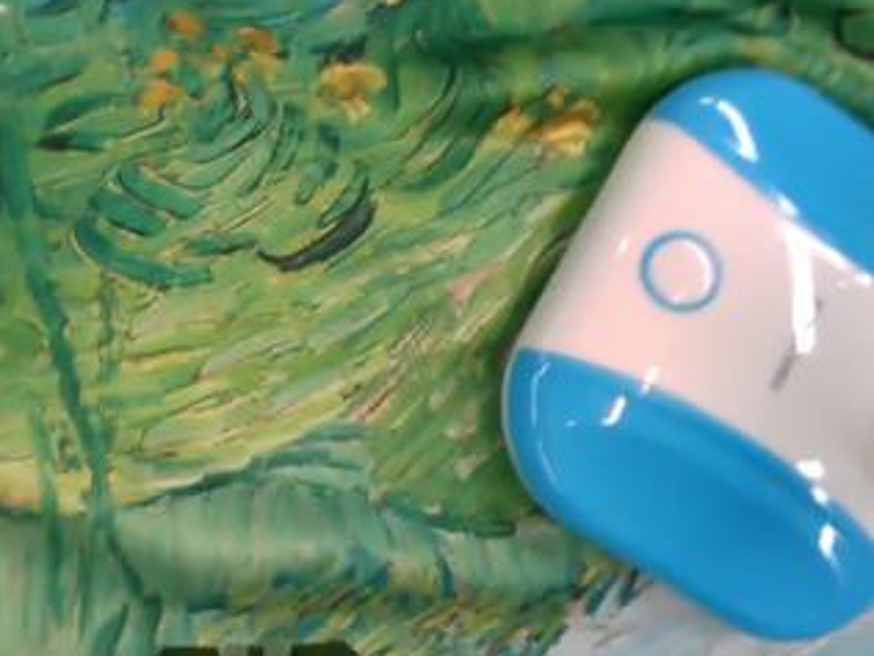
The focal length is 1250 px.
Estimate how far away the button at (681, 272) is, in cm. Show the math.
Actual size ≈ 2.6 cm
Edge pixels: (681, 231), (681, 311)
Apparent size = 311 − 231 = 80 px
Depth = focal length × actual size / apparent size = 1250 × 2.6 / 80 = 40.6 cm
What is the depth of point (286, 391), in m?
0.399
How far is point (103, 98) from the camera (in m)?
0.388
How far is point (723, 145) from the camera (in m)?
0.410
